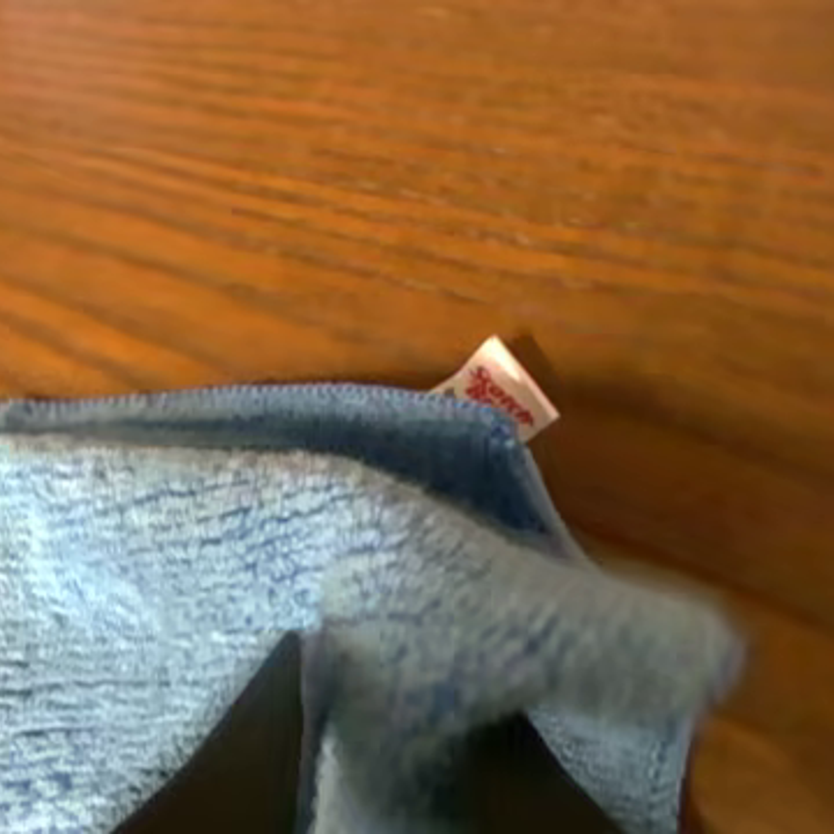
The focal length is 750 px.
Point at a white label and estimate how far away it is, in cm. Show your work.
Position in the image: (496, 383)
Opposite edges: (465, 364), (531, 436)
Size in pixels = √((531 - 465)² + (436 - 364)²) = 98 px
Actual size ≈ 2.0 cm
Depth = focal length · actual size / size in pixels = 750 · 2.0 / 98 = 15.3 cm
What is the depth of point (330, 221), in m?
0.178
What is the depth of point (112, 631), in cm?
15.8
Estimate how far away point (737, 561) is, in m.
0.134
